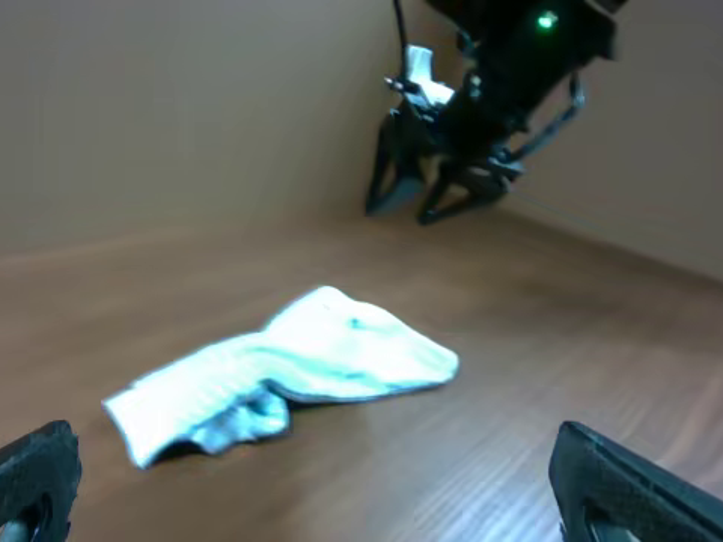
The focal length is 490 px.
Relative to the camera, the spot at pixel column 214, row 145 sits at a depth of 677 mm.
How much farther the spot at pixel column 460, row 71 is than the spot at pixel column 204, row 21 from the camera: 438 mm.
Looking through the camera, the spot at pixel column 302, row 121 is about 778 mm away.
The camera's distance to the spot at pixel column 633, row 188 comes out to 869 mm.
Looking through the camera, the spot at pixel column 26, row 342 is about 399 mm away.
Looking through the camera, the spot at pixel column 443, row 125 is about 376 mm away.
In the real scene, the spot at pixel column 26, row 342 and the spot at pixel column 443, row 125 are separated by 393 mm, point to point.
